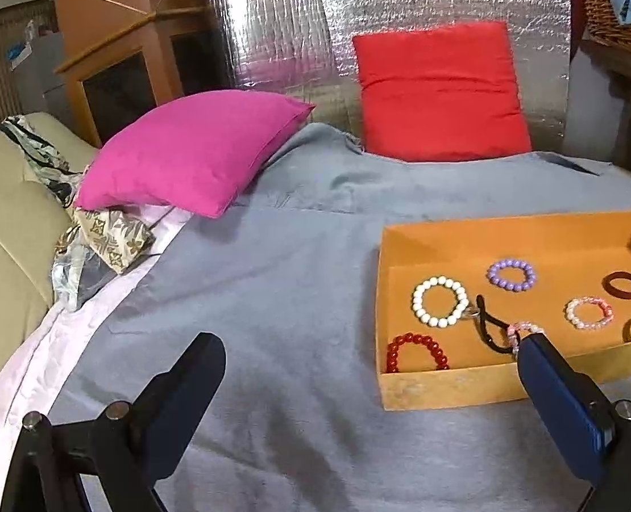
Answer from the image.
Question: How far apart are the red pillow at x=440, y=91 and the grey cloth at x=284, y=301 in real space, point to point in millimetres?
Answer: It comes to 617mm.

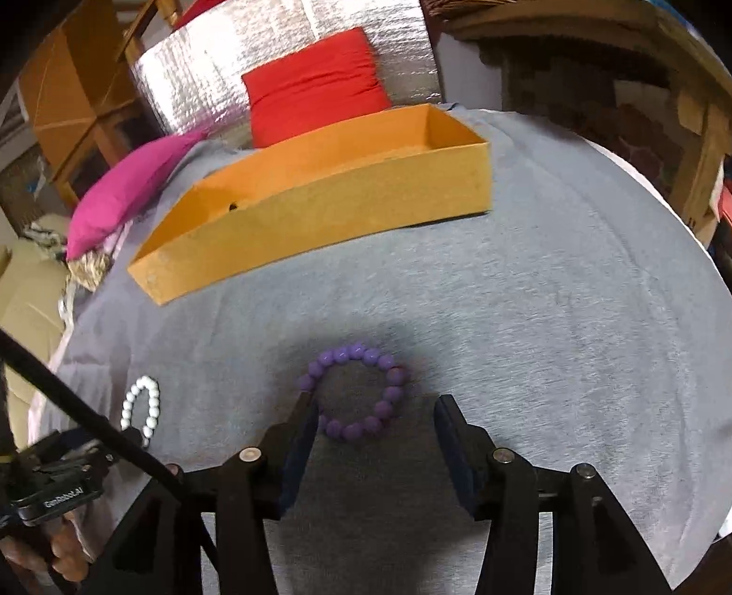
Question: How far apart are pixel x=173, y=385 and pixel x=210, y=234 in real space, point to point in millimetres?
Answer: It comes to 130mm.

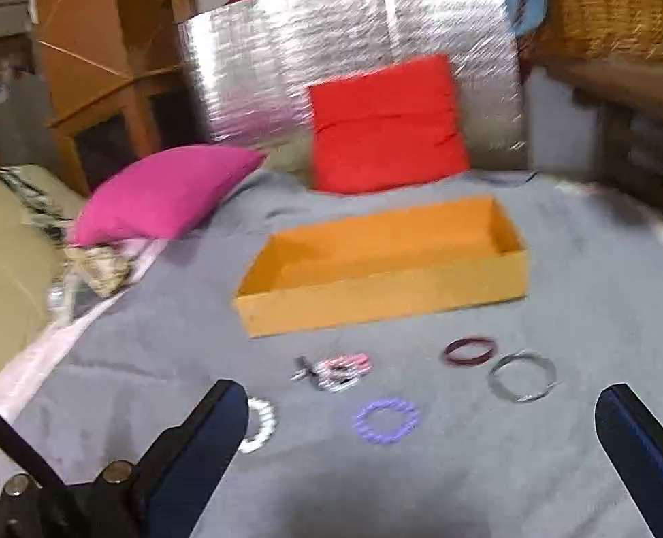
Question: How far apart are pixel x=557, y=79 and the grey cloth at x=616, y=339 in real space, point to point in millimetres?
Answer: It comes to 853mm.

